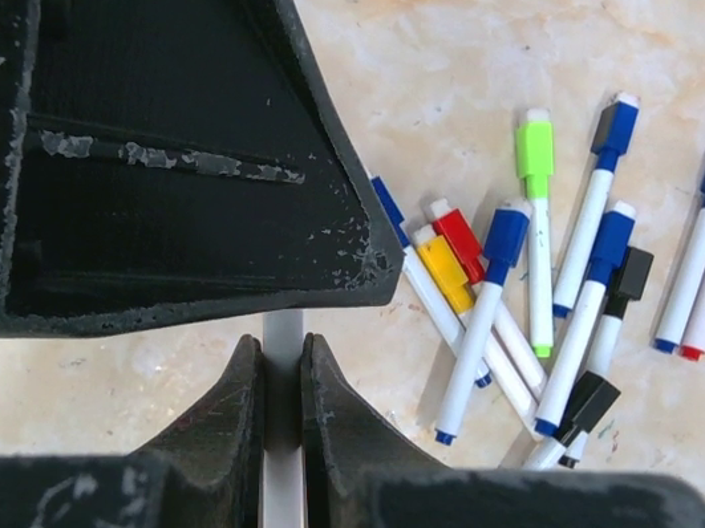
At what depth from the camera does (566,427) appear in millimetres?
252

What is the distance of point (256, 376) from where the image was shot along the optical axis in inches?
4.39

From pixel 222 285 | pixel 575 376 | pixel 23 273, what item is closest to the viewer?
pixel 23 273

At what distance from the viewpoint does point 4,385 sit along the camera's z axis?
233mm

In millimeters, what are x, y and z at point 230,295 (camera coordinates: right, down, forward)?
(-21, 5, 95)

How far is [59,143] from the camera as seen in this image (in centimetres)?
7.1

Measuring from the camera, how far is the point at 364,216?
0.113 m

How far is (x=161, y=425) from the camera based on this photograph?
0.242 metres

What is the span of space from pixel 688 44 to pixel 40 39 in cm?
32.0

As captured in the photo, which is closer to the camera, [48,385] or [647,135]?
[48,385]

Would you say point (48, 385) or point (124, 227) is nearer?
point (124, 227)

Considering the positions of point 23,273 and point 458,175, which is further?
point 458,175

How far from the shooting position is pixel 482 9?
28.4 cm

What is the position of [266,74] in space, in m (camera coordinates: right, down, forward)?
(-0.014, -0.031, 0.092)

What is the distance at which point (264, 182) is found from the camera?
0.318 ft

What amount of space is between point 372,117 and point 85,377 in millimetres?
174

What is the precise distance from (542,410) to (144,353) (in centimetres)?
17.4

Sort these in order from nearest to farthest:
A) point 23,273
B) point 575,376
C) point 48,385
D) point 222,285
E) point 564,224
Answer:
point 23,273 → point 222,285 → point 48,385 → point 575,376 → point 564,224

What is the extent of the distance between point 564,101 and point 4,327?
277 mm

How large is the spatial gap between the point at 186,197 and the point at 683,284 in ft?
0.866

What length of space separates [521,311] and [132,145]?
225 mm

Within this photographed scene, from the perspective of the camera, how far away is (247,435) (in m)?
0.085

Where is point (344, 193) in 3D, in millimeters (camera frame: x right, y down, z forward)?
(-2, -13, 108)
